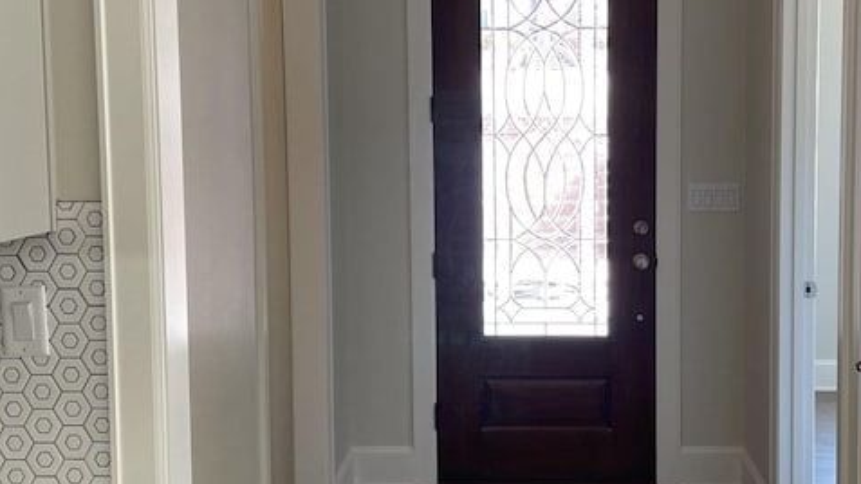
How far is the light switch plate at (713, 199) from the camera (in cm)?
418.4
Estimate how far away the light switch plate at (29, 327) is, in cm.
173.7
